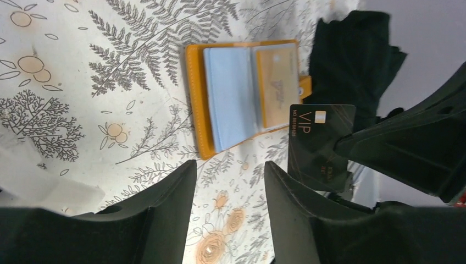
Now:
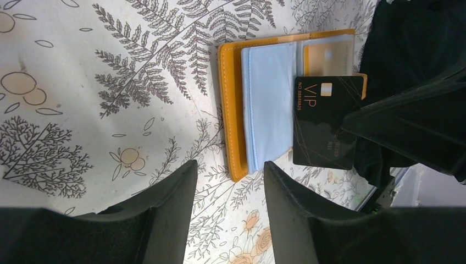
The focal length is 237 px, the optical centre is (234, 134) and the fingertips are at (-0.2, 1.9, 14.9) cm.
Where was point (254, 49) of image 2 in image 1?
[214, 50]
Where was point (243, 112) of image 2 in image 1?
[208, 104]
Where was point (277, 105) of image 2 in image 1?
[235, 100]
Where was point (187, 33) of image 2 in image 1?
[160, 36]
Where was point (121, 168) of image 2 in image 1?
[108, 139]
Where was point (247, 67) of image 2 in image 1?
[209, 65]
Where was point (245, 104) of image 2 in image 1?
[210, 97]
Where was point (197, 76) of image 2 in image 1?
[169, 70]
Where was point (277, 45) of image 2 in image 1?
[233, 48]
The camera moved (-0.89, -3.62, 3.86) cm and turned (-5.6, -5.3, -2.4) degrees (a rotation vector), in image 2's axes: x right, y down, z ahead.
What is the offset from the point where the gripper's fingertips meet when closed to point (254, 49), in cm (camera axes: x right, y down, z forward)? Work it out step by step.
In image 1: (214, 50)
Lens distortion: small
Without the rotation = (214, 50) rotated by (5.6, 5.3, 2.4) degrees = (240, 23)
Shift in y = 23 - 49 = -26 px
Pixels from centre = 23 - 134 = -111 px
Depth = (focal length * move down - pixels from centre * move ahead) / shift = (237 * (-3.62) - (-111) * 3.86) / (-26) = (-857.94 - (-428.46)) / (-26) = -429.48 / (-26) = 16.5 cm
Right of the camera = (x - centre x) * depth / focal length = (254 - 234) * 16.5 / 237 = 1.4 cm
Down from the camera = (y - centre y) * depth / focal length = (49 - 134) * 16.5 / 237 = -5.9 cm
Offset = (right, down, depth) - fingertips = (1.4, -5.9, 16.5) - (-0.2, 1.9, 14.9) = (1.6, -7.8, 1.6) cm
Between the fingers? no
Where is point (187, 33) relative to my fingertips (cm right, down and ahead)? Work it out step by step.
In image 1: (160, 36)
Lens distortion: small
Without the rotation = (160, 36) rotated by (5.6, 5.3, 2.4) degrees = (185, 8)
Shift in y = 8 - 33 = -25 px
Pixels from centre = 8 - 134 = -126 px
Depth = (focal length * move down - pixels from centre * move ahead) / shift = (237 * (-3.62) - (-126) * 3.86) / (-25) = (-857.94 - (-486.36)) / (-25) = -371.58 / (-25) = 14.9 cm
Right of the camera = (x - centre x) * depth / focal length = (187 - 234) * 14.9 / 237 = -3.0 cm
Down from the camera = (y - centre y) * depth / focal length = (33 - 134) * 14.9 / 237 = -6.3 cm
Offset = (right, down, depth) - fingertips = (-3.0, -6.3, 14.9) - (-0.2, 1.9, 14.9) = (-2.8, -8.2, 0.0) cm
Between the fingers? no
